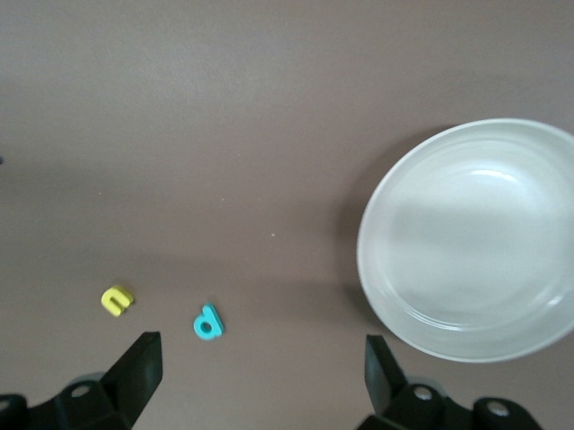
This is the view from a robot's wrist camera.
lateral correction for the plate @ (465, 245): right by 0.16 m
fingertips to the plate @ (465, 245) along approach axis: 0.13 m
